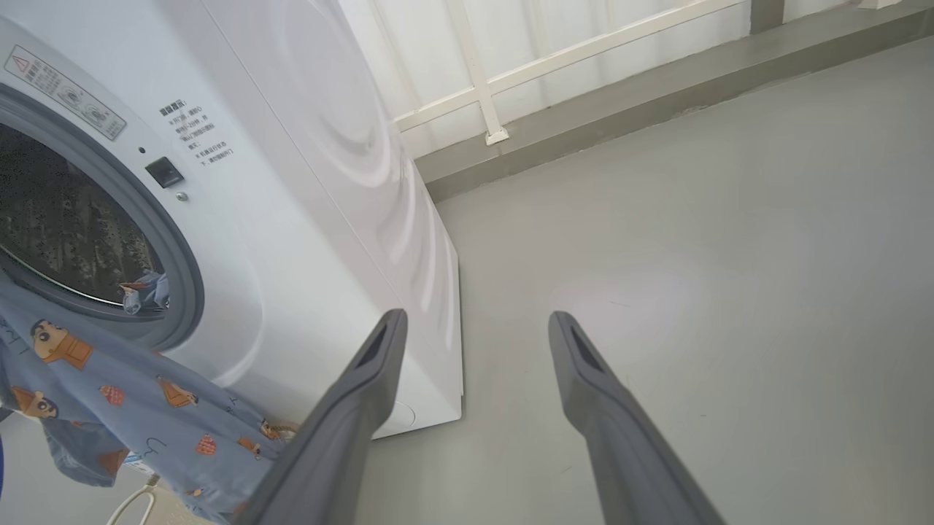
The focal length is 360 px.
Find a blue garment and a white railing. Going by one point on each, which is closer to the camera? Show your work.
Blue garment: pixel (118, 402), depth: about 29.6 cm
White railing: pixel (487, 86), depth: about 89.0 cm
Depths: 29.6 < 89.0
Answer: blue garment
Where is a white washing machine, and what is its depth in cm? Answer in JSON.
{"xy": [202, 104], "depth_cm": 22.1}
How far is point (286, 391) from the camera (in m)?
0.409
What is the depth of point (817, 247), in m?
0.464
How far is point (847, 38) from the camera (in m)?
0.747
